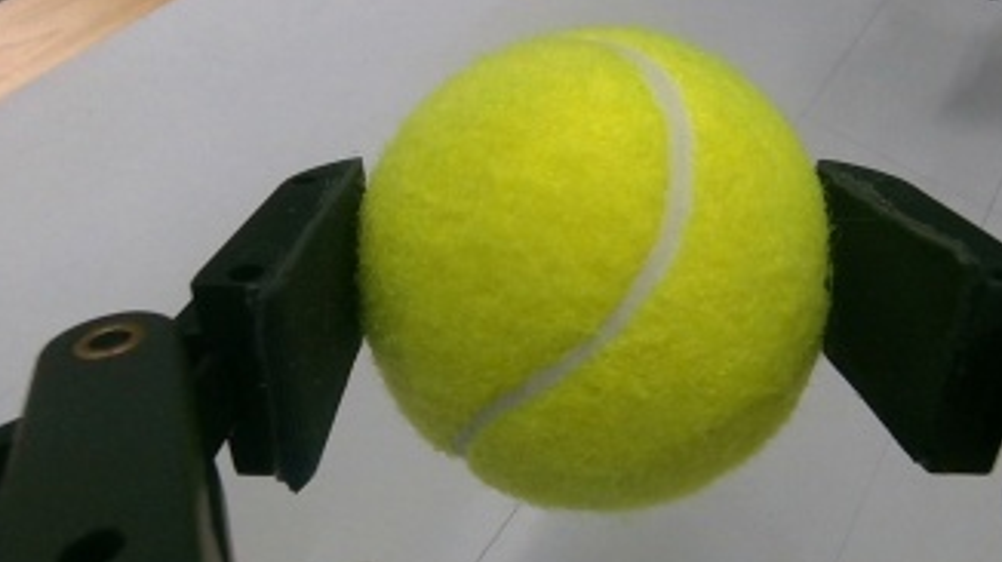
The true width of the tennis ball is seven centimetres.
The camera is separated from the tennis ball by eight centimetres.
